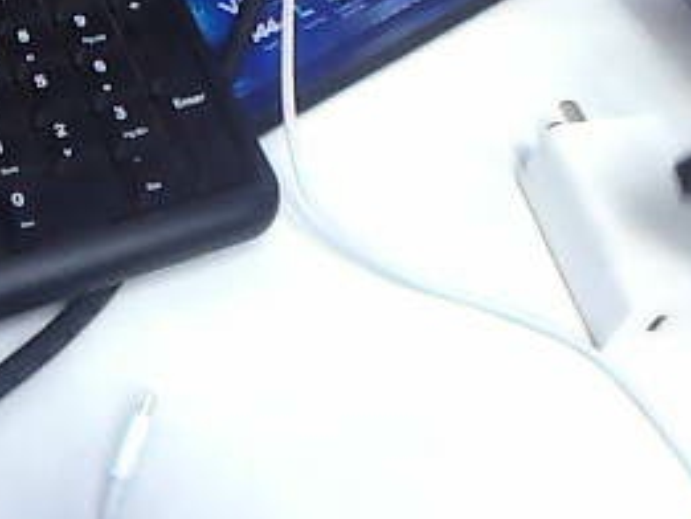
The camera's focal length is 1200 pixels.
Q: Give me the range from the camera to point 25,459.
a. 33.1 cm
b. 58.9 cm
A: a. 33.1 cm
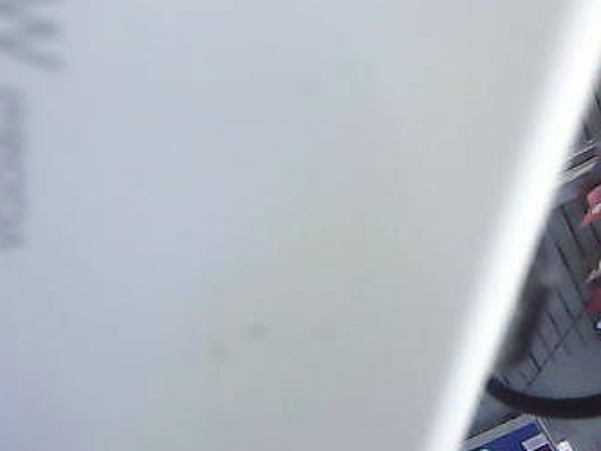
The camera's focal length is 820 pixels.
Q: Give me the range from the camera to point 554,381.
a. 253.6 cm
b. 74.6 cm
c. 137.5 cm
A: a. 253.6 cm
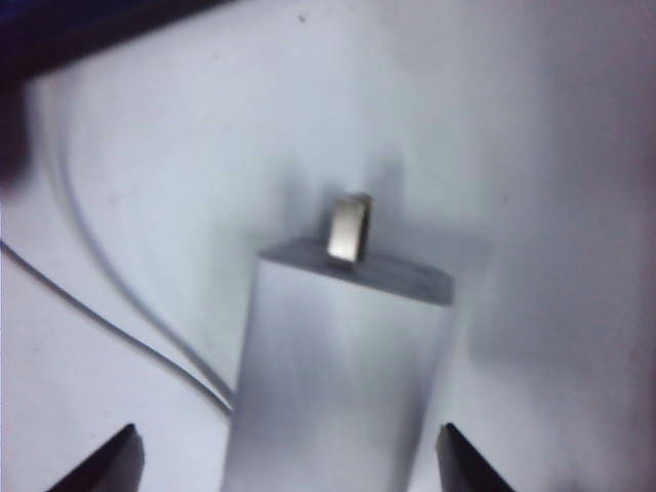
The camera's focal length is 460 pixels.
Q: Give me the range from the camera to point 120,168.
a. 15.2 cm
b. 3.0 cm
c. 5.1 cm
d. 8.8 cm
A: a. 15.2 cm
